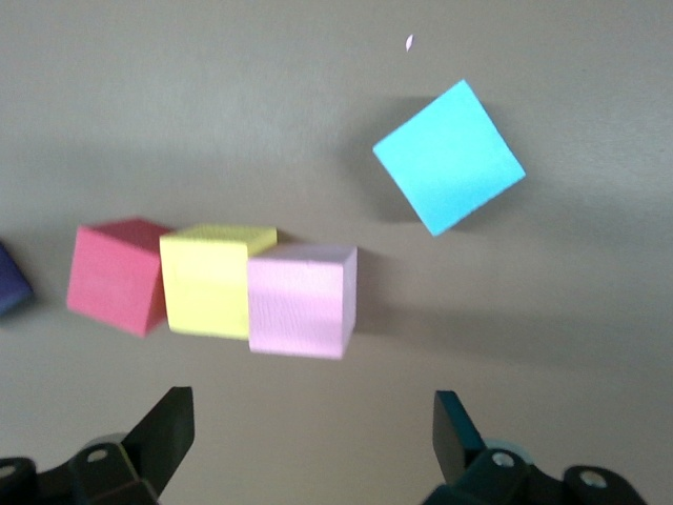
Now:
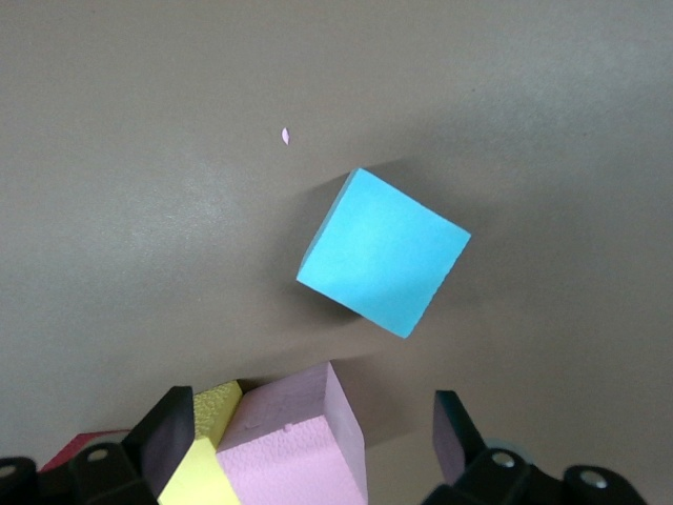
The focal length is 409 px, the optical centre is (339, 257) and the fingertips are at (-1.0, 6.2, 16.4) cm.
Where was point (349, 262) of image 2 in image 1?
[420, 154]
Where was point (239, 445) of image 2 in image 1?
[267, 262]
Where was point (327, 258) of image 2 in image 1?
[405, 142]
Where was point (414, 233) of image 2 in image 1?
[482, 151]
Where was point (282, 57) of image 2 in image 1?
out of view
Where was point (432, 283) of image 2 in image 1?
[476, 199]
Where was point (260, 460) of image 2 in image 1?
[278, 278]
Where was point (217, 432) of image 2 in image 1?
[252, 249]
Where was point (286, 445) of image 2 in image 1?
[303, 277]
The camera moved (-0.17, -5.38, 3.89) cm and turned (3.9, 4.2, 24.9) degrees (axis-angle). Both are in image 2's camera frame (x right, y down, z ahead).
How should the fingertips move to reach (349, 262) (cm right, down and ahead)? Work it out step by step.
In image 1: (420, 154)
Lens distortion: small
Without the rotation = (420, 154) rotated by (-3.9, -4.2, -24.9) degrees = (346, 166)
Shift in y = 166 - 262 = -96 px
Pixels from centre = 166 - 257 = -91 px
Depth = (focal length * move down - pixels from centre * move ahead) / shift = (409 * (-5.38) - (-91) * 3.89) / (-96) = (-2200.42 - (-353.99)) / (-96) = -1846.43 / (-96) = 19.2 cm
Right of the camera = (x - centre x) * depth / focal length = (349 - 339) * 19.2 / 409 = 0.5 cm
Down from the camera = (y - centre y) * depth / focal length = (262 - 257) * 19.2 / 409 = 0.2 cm
From the fingertips = (right, down, depth) - fingertips = (0.5, 0.2, 19.2) - (-1.0, 6.2, 16.4) = (1.5, -6.0, 2.8) cm
Would closing now pinch that exact spot? no
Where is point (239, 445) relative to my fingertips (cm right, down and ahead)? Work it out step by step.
In image 1: (267, 262)
Lens distortion: small
Without the rotation = (267, 262) rotated by (-3.9, -4.2, -24.9) degrees = (251, 326)
Shift in y = 326 - 445 = -119 px
Pixels from centre = 326 - 257 = 69 px
Depth = (focal length * move down - pixels from centre * move ahead) / shift = (409 * (-5.38) - 69 * 3.89) / (-119) = (-2200.42 - 268.41) / (-119) = -2468.83 / (-119) = 20.7 cm
Right of the camera ~ -5.2 cm
Down from the camera ~ 9.7 cm
From the fingertips = (right, down, depth) - fingertips = (-5.2, 9.7, 20.7) - (-1.0, 6.2, 16.4) = (-4.2, 3.5, 4.3) cm
Would closing now pinch that exact spot? no
